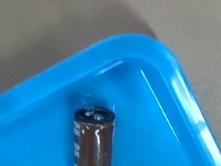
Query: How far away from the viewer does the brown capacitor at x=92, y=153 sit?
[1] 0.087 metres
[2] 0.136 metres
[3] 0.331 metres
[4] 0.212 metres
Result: 4
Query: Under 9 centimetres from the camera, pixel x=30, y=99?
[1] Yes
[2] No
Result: 2
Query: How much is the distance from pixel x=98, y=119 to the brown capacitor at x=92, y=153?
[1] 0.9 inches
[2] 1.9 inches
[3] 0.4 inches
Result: 1
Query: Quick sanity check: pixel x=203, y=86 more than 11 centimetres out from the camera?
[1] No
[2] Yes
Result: 2
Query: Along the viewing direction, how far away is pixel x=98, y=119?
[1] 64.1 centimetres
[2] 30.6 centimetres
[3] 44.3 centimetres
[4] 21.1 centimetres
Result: 4
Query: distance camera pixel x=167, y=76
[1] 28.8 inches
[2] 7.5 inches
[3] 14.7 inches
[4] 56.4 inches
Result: 2
